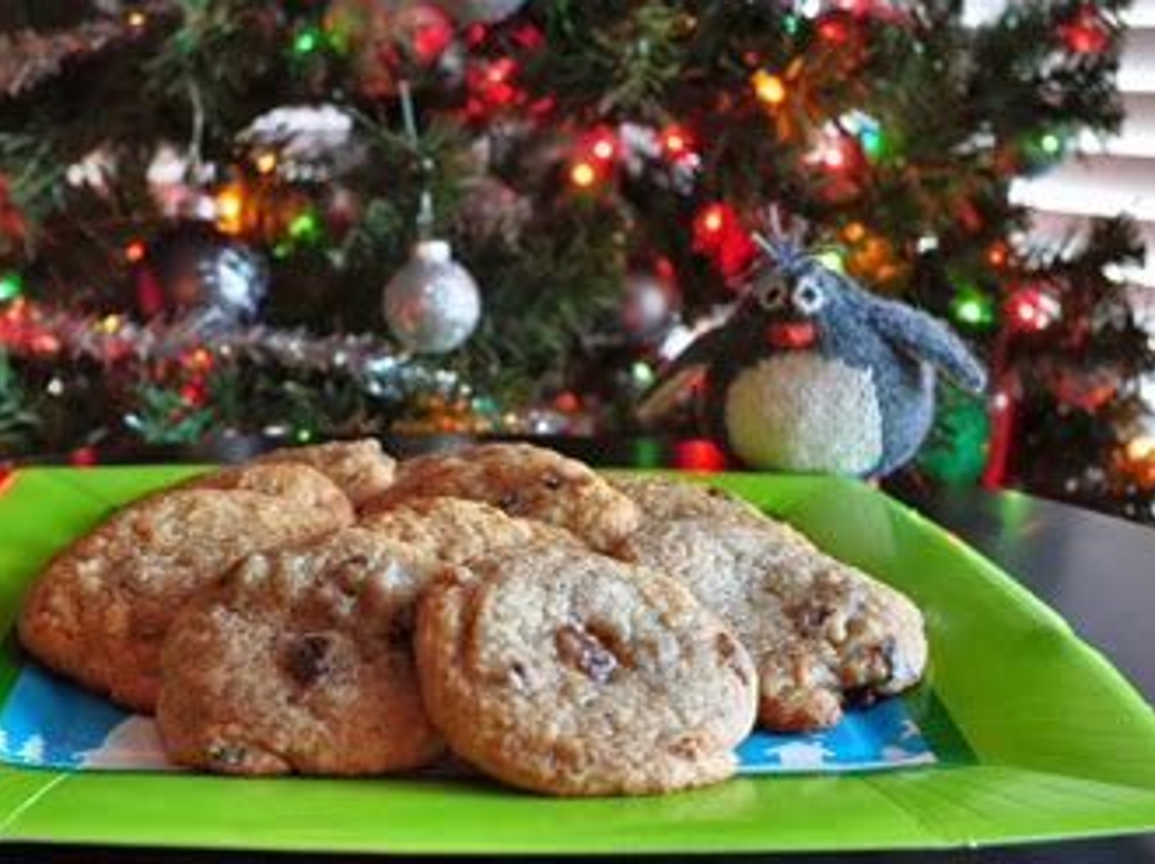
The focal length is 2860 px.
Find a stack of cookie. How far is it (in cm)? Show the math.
Position in the image: (463, 617)
Edges: (29, 603), (918, 638)
Size in pixels = sqrt((918 - 29)^2 + (638 - 603)^2) = 890 px
Actual size ≈ 19.6 cm
Distance = focal length * actual size / size in pixels = 2860 * 19.6 / 890 = 63.0 cm
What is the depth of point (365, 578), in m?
0.63
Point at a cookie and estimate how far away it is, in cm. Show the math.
Position in the image: (582, 673)
Edges: (418, 627), (750, 722)
Size in pixels = sqrt((750 - 418)^2 + (722 - 627)^2) = 345 px
Actual size ≈ 7.3 cm
Distance = focal length * actual size / size in pixels = 2860 * 7.3 / 345 = 60.5 cm
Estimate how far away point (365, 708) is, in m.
0.60
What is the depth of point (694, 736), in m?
0.59
